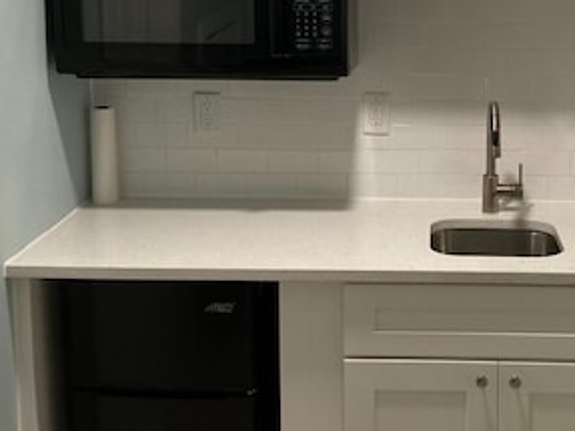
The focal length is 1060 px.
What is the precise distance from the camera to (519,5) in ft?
9.70

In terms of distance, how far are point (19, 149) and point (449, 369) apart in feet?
3.82

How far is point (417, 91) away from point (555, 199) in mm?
523

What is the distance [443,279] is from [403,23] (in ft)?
2.82

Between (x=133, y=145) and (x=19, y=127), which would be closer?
(x=19, y=127)

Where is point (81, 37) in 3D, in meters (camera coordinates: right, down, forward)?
(-0.52, -0.46, 2.74)

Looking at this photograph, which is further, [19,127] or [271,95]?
[271,95]

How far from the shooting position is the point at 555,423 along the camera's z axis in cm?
259

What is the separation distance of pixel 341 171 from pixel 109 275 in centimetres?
84

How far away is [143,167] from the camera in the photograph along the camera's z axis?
10.5 feet

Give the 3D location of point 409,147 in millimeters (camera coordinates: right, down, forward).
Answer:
(360, -200, 3106)

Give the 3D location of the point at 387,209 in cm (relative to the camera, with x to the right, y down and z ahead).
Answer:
(29, -2, 306)

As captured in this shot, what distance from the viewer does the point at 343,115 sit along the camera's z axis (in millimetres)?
3106

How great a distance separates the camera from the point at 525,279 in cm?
249

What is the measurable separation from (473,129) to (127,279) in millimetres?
1102

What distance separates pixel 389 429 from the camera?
2.65 metres

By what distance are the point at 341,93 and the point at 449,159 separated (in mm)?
375

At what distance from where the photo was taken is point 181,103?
3.14 metres

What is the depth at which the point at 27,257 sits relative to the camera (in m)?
2.64

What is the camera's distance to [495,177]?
9.67 ft
